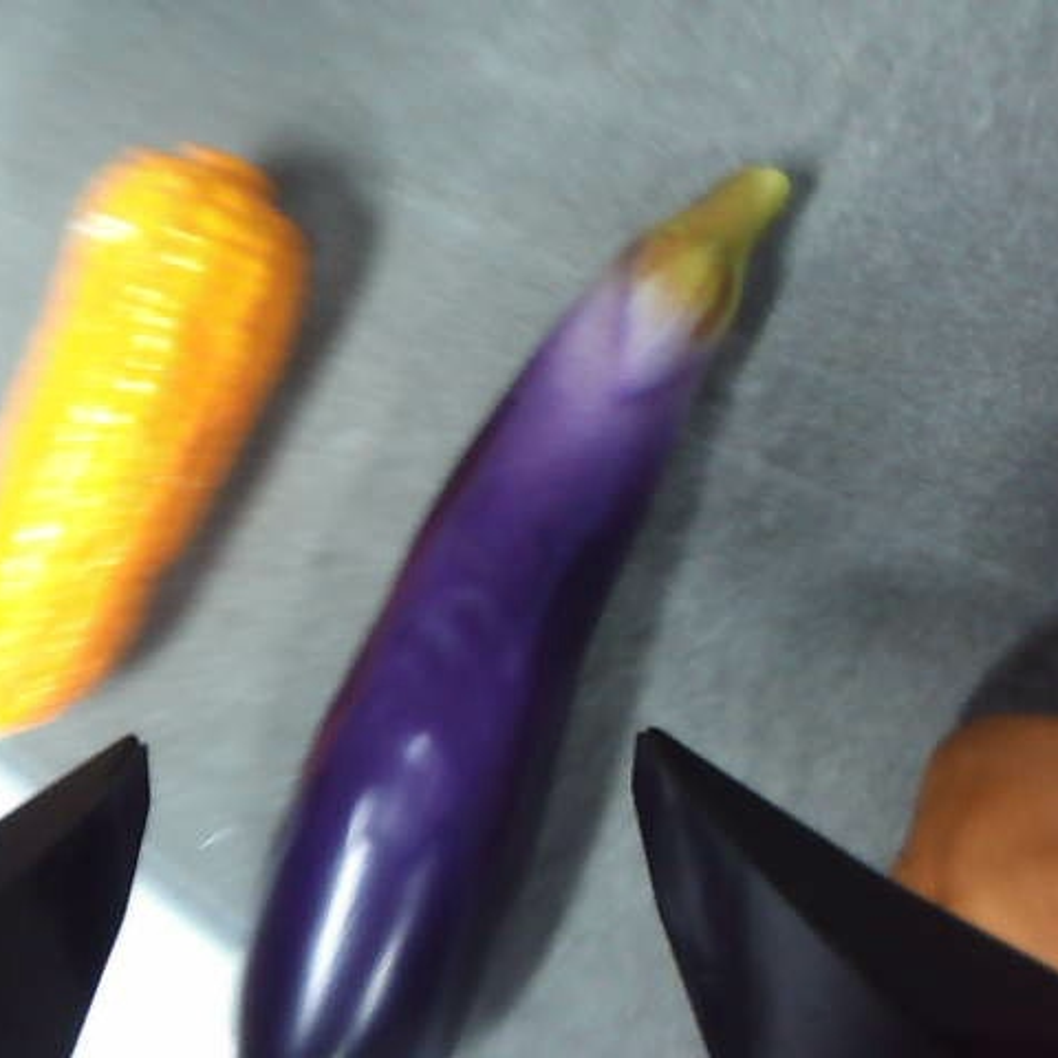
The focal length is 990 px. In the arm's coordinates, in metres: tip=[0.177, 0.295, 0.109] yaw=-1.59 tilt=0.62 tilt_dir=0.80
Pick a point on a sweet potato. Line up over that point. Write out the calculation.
Sweet potato: pixel (1001, 838)
Where the gripper would land: (538, 709)
Error right in the image ≈ 0.067 m
Error up in the image ≈ -0.010 m
Image right, in the arm's axes = (cos(yaw), sin(yaw)) = (cos(-1.59), sin(-1.59)) = (-0.019, -1.000)
Image up, in the arm's axes = (-sin(yaw), cos(yaw)) = (1.000, -0.019)
Move = error right × image right + error up × image up = 0.067 × (-0.019, -1.000) + (-0.010) × (1.000, -0.019) = (-0.011, -0.067) m
Target = tip + move = (0.177, 0.295) + (-0.011, -0.067) = (0.166, 0.228) m
Distance to move = √((-0.011)² + (-0.067)²) = 0.068 m
Already lined up (within 0.02 m)? 0.068 ≥ 0.02, so no
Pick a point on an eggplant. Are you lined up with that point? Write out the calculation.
Eggplant: pixel (483, 664)
Where the gripper would land: (538, 709)
Error right in the image ≈ -0.008 m
Error up in the image ≈ 0.008 m
Image right, in the arm's axes = (cos(yaw), sin(yaw)) = (cos(-1.59), sin(-1.59)) = (-0.019, -1.000)
Image up, in the arm's axes = (-sin(yaw), cos(yaw)) = (1.000, -0.019)
Move = error right × image right + error up × image up = -0.008 × (-0.019, -1.000) + 0.008 × (1.000, -0.019) = (0.008, 0.008) m
Target = tip + move = (0.177, 0.295) + (0.008, 0.008) = (0.185, 0.303) m
Distance to move = √(0.008² + 0.008²) = 0.011 m
Lined up (within 0.02 m)? 0.011 < 0.02, so yes
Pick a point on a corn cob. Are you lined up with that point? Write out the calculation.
Corn cob: pixel (120, 441)
Where the gripper would land: (538, 709)
Error right in the image ≈ -0.087 m
Error up in the image ≈ 0.048 m
Image right, in the arm's axes = (cos(yaw), sin(yaw)) = (cos(-1.59), sin(-1.59)) = (-0.019, -1.000)
Image up, in the arm's axes = (-sin(yaw), cos(yaw)) = (1.000, -0.019)
Move = error right × image right + error up × image up = -0.087 × (-0.019, -1.000) + 0.048 × (1.000, -0.019) = (0.050, 0.086) m
Target = tip + move = (0.177, 0.295) + (0.050, 0.086) = (0.227, 0.381) m
Distance to move = √(0.050² + 0.086²) = 0.099 m
Lined up (within 0.02 m)? 0.099 ≥ 0.02, so no
